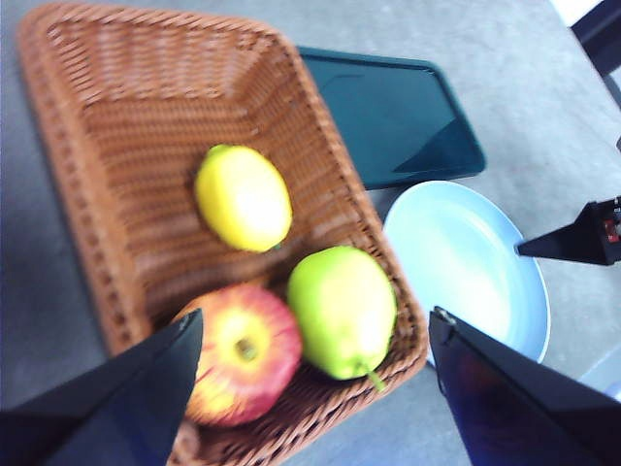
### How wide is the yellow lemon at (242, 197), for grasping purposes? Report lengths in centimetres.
about 7.5 centimetres

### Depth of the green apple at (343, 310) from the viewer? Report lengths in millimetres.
about 262 millimetres

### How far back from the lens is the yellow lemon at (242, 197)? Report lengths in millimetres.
about 282 millimetres

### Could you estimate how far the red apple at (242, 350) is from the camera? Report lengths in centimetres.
about 22.8 centimetres

